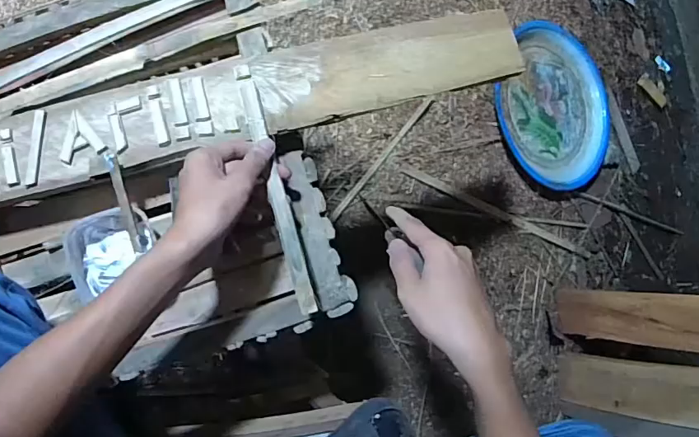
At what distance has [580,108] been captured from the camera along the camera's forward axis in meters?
1.165

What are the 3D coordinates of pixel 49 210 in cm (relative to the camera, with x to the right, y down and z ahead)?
(-32.2, 0.2, 48.2)

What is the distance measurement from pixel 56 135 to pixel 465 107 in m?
0.819

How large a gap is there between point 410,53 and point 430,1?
2.005 feet

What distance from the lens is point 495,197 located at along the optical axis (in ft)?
3.510

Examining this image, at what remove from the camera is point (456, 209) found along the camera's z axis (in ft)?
3.432

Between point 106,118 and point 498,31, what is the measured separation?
0.445 m

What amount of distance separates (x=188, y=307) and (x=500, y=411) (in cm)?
32.9

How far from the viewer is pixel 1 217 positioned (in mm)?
468

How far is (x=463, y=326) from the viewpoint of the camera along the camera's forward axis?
389 millimetres

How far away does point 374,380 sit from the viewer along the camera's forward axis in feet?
3.322

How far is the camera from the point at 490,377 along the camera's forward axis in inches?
14.64

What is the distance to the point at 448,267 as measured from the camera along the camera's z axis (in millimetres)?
413

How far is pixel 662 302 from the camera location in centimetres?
88.0

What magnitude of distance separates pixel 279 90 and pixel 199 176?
131mm

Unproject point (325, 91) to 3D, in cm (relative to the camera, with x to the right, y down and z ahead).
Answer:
(-2.4, -12.7, 50.2)

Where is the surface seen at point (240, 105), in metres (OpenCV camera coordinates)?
(-0.105, -0.108, 0.474)

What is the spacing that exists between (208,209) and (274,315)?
0.570 feet
